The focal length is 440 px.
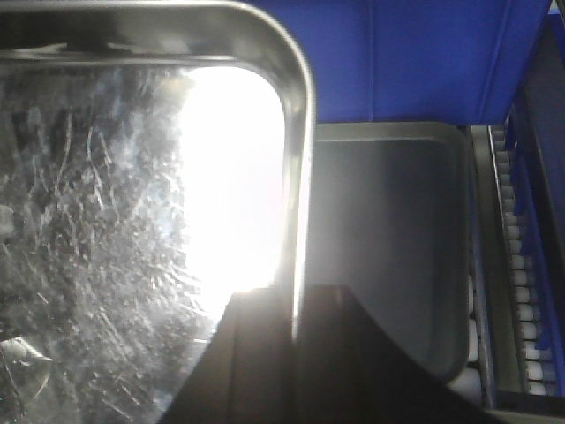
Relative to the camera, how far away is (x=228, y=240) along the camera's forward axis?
15.1 cm

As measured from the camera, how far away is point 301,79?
0.148 meters

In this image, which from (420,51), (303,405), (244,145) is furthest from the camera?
(420,51)

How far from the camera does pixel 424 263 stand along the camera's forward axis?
347 millimetres

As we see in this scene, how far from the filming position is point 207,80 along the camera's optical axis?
0.157 metres

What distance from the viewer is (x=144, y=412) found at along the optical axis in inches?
6.09

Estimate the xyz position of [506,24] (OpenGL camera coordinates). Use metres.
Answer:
(0.173, 0.135, -0.341)

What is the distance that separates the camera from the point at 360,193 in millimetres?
397

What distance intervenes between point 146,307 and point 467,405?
113 mm

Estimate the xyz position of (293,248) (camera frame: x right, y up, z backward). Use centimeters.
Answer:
(0.3, -1.6, -13.6)

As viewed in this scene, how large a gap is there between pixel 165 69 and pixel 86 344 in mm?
103

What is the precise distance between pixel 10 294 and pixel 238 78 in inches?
4.81

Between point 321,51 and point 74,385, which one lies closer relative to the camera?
point 74,385

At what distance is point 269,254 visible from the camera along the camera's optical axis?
15.7cm

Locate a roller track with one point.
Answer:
[516, 292]

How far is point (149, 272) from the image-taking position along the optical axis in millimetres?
152

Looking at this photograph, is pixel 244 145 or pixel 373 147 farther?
pixel 373 147

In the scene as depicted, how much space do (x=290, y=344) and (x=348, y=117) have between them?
0.363 m
